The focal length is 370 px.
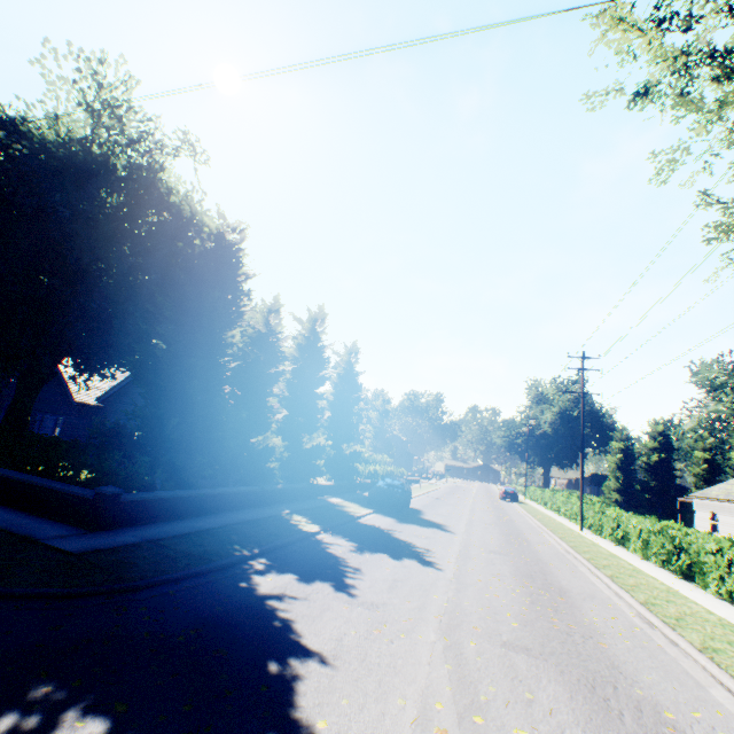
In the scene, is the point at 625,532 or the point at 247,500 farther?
the point at 625,532

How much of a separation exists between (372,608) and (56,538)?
6557 mm

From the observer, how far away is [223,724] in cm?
346

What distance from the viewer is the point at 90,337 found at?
13.5 m

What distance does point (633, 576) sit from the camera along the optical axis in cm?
1232

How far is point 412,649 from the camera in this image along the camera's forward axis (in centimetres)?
541

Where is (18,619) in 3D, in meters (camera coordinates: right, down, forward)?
(-4.39, 3.19, 4.62)

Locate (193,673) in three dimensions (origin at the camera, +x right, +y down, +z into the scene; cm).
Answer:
(-195, 344, 411)

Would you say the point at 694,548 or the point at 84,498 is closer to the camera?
the point at 84,498

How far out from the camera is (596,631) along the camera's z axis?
7266mm

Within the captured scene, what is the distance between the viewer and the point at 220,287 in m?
13.4

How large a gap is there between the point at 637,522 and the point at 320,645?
1830 centimetres

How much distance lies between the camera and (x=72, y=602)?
524 centimetres

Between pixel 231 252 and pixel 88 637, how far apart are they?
12.4 m

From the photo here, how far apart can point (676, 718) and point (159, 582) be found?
25.3 feet

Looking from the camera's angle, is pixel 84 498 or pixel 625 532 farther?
pixel 625 532

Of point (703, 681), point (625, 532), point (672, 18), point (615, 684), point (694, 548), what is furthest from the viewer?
point (625, 532)

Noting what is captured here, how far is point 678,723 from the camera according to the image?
463 centimetres

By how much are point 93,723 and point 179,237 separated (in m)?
16.0

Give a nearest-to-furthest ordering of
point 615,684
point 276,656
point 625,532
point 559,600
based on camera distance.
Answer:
point 276,656 → point 615,684 → point 559,600 → point 625,532

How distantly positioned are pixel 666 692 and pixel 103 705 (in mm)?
7282

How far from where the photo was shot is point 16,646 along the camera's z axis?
4.12 m

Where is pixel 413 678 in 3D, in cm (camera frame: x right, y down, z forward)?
(59, 397, 468)
